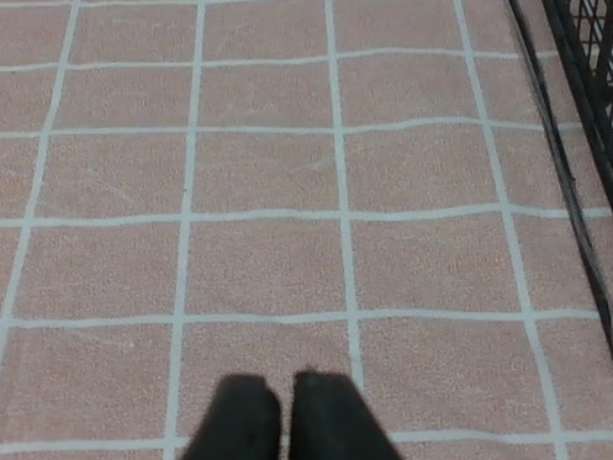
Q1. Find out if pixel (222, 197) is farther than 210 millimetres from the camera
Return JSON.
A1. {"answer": true}

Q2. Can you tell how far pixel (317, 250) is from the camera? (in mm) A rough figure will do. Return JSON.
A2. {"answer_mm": 327}

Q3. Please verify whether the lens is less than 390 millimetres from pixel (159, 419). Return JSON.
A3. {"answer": true}

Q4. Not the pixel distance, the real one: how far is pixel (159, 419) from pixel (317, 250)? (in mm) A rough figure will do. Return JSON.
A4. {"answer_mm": 73}

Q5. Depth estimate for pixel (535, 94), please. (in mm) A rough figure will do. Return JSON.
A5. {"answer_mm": 380}

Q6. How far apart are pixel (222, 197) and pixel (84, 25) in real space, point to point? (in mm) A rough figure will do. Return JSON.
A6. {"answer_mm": 111}

